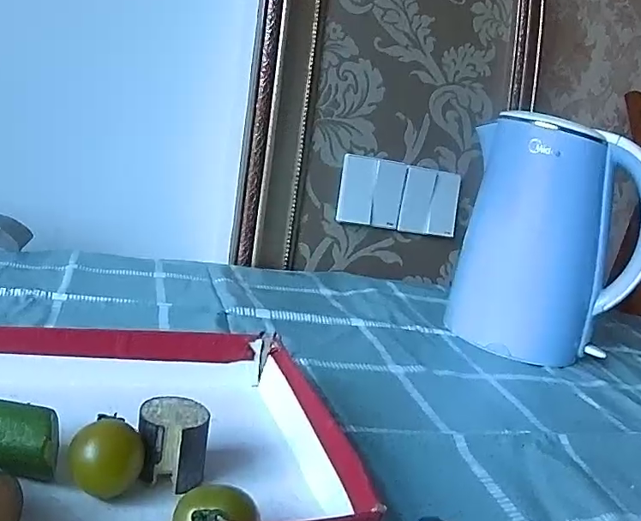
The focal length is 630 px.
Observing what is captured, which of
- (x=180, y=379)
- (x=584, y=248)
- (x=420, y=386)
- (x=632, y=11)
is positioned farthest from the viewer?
(x=632, y=11)

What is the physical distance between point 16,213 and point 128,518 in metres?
0.630

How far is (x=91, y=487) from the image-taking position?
25.4 centimetres

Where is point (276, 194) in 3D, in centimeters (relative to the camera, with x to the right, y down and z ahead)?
(-5.5, -8.5, 81.3)

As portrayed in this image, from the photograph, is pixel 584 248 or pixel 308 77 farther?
pixel 308 77

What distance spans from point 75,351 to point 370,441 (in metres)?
0.190

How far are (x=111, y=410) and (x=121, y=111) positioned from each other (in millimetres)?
540

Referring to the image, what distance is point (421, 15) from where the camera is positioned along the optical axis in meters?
0.830

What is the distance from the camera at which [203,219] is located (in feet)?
2.753

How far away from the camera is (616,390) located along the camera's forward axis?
56.7 cm

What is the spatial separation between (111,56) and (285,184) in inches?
10.97

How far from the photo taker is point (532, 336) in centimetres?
59.5

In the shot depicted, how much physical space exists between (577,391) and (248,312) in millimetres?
311

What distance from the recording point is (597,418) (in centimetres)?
48.8

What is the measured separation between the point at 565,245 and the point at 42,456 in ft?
1.651

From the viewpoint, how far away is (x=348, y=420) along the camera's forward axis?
0.401 metres

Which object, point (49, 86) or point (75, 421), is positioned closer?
point (75, 421)

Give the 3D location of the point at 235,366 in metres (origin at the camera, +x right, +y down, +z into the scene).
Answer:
(-0.055, 0.068, 0.407)

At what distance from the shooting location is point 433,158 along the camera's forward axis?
87.8 centimetres

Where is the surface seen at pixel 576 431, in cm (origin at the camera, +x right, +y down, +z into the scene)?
(20.1, 12.1, 45.3)

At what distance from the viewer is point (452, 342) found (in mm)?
612

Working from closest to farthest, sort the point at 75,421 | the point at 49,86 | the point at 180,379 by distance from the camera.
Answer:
the point at 75,421
the point at 180,379
the point at 49,86

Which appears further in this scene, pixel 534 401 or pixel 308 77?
pixel 308 77
